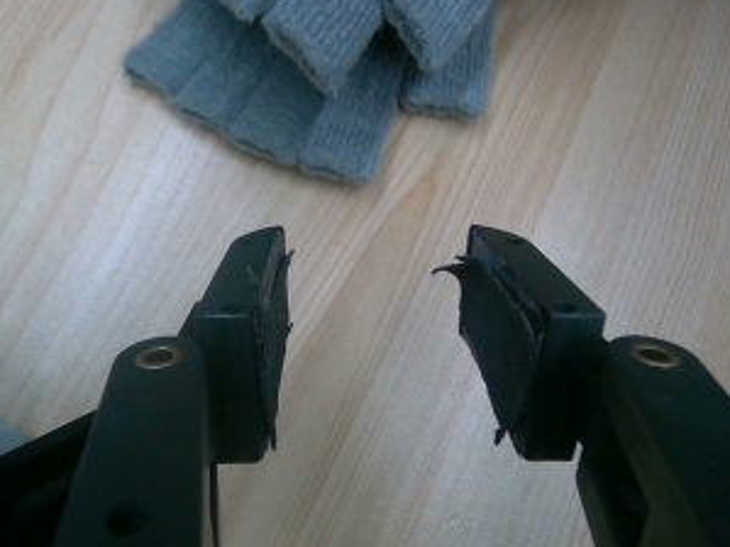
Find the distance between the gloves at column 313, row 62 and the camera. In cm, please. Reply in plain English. The camera sees the gloves at column 313, row 62 at a depth of 15.8 cm.
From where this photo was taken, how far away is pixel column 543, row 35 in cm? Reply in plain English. The photo places pixel column 543, row 35 at a depth of 20.5 cm.
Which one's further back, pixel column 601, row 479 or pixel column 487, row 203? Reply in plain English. Between pixel column 601, row 479 and pixel column 487, row 203, the more distant from the lens is pixel column 487, row 203.
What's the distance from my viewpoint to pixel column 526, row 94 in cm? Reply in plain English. Pixel column 526, row 94 has a depth from the camera of 19.5 cm.
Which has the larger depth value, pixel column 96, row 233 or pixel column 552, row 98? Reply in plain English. Comparing how far pixel column 96, row 233 and pixel column 552, row 98 are from the camera, the farther is pixel column 552, row 98.
